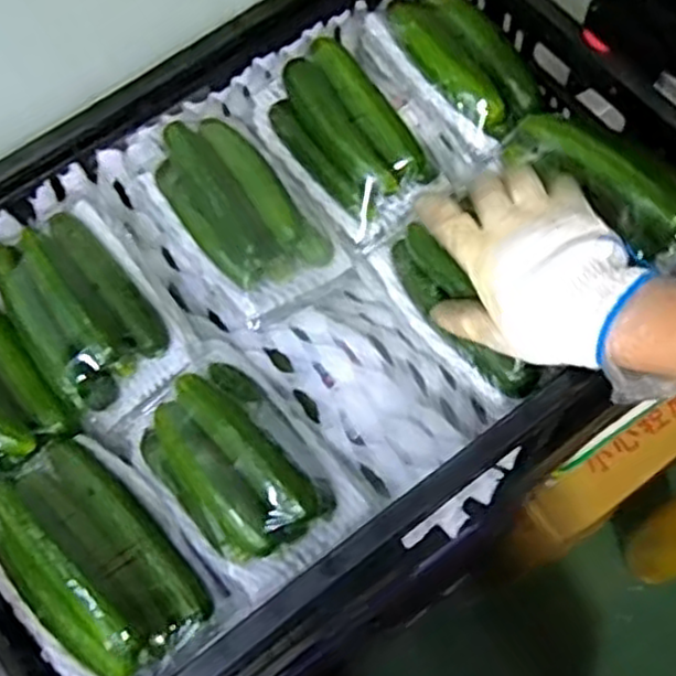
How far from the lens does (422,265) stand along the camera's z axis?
576 mm

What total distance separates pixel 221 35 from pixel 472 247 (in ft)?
0.923

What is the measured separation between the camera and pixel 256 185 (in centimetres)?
59.9

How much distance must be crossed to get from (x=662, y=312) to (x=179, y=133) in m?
0.376

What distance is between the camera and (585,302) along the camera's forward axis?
0.448 meters

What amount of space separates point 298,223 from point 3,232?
0.733ft

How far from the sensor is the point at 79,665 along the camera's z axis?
47.6 centimetres

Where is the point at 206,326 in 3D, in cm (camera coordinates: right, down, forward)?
(-10.2, -0.7, 62.1)

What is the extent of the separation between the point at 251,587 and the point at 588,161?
377mm

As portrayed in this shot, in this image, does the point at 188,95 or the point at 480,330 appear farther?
the point at 188,95

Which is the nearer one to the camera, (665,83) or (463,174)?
(463,174)

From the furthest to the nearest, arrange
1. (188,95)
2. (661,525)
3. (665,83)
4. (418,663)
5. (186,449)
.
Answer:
(418,663) → (661,525) → (665,83) → (188,95) → (186,449)

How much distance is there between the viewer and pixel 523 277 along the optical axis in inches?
18.55

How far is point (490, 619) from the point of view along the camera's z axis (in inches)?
49.18

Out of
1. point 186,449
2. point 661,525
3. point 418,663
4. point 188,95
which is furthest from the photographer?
point 418,663

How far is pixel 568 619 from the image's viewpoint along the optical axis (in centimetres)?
124.3

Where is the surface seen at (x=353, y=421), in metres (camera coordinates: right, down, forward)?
(0.011, 0.061, 0.559)

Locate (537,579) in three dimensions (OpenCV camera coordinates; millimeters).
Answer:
(331, 400, 1265)

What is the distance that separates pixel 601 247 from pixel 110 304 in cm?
33.1

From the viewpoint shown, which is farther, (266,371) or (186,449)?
(266,371)

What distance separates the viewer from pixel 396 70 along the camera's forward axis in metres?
0.674

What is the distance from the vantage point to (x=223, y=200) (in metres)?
0.595

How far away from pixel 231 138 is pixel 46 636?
0.376 metres
